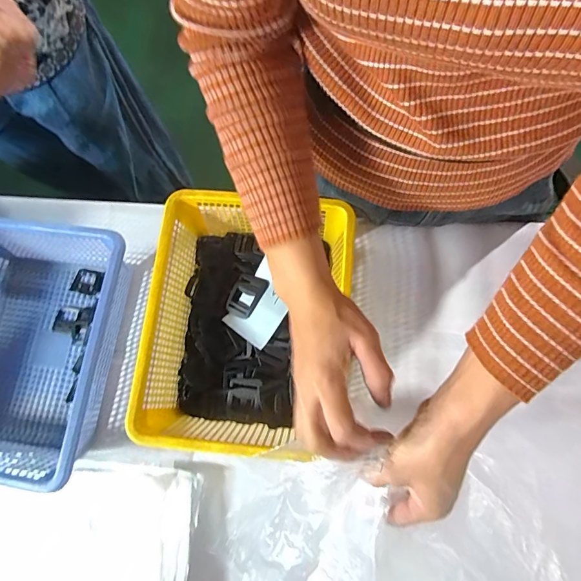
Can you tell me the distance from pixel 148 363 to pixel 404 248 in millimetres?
331

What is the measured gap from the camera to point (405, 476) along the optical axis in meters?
0.289

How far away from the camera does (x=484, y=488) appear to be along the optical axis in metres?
0.334

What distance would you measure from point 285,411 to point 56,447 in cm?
27.0

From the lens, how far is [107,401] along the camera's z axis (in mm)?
470

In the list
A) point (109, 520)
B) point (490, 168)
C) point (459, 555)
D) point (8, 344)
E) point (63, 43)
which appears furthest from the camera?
point (63, 43)

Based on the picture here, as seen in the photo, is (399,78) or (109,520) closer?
(399,78)

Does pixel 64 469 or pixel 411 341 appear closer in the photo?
pixel 64 469

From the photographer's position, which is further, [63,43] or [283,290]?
[63,43]

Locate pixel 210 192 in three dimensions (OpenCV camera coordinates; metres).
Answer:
(-0.089, -0.108, 0.436)

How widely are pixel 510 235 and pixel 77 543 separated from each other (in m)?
0.616

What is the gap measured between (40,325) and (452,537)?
507 millimetres

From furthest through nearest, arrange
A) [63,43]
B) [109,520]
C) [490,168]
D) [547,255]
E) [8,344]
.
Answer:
[63,43] → [8,344] → [109,520] → [490,168] → [547,255]

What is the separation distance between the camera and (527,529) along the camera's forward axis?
30.8cm

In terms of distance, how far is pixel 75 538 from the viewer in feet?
1.408

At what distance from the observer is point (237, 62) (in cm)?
27.9

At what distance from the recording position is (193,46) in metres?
0.285

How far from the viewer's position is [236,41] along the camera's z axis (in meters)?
0.277

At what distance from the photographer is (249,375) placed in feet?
1.463

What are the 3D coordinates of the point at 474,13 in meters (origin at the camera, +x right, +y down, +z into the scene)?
(0.078, -0.118, 0.168)

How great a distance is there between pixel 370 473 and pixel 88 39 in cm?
74.2

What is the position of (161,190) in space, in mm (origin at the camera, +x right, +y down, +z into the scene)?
(-339, -261, 1037)

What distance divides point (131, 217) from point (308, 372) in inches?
14.83
